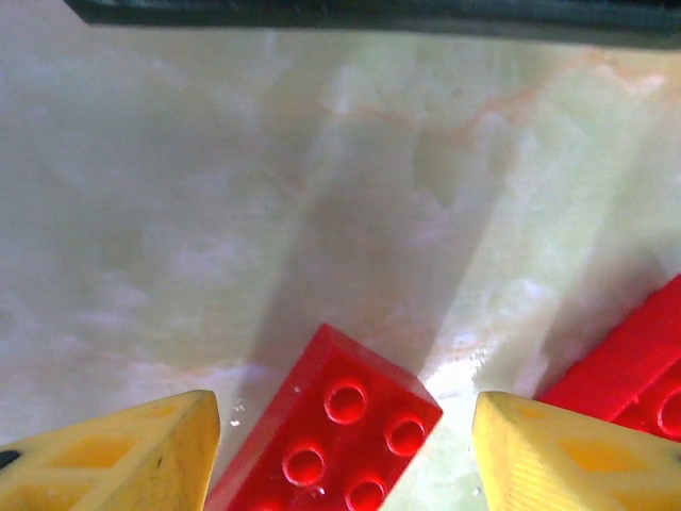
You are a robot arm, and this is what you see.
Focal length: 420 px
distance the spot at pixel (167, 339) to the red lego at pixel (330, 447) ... 0.047 metres.
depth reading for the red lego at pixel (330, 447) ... 0.092 metres.
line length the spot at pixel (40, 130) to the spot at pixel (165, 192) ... 0.029 metres.
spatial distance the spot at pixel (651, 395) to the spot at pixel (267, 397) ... 0.095 metres.
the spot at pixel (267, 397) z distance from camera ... 0.109 metres.
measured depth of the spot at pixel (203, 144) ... 0.098 metres.
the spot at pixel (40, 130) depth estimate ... 0.092 metres.
